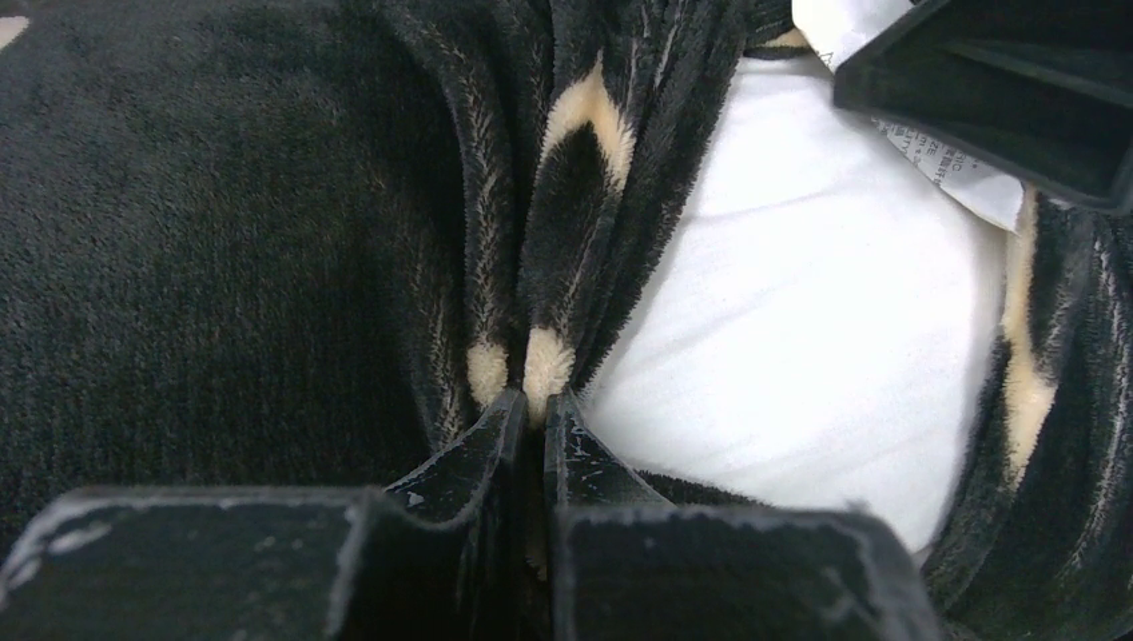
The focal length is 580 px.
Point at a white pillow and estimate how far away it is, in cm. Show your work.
Location: (784, 390)
Opposite edges: (674, 238), (980, 381)
Size in pixels = √((980 - 674)² + (381 - 238)²) = 338 px
True size ≈ 9.4 cm
Depth = focal length × true size / size in pixels = 580 × 9.4 / 338 = 16.1 cm
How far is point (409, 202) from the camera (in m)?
0.134
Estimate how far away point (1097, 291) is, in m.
0.155
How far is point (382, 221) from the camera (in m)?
0.129
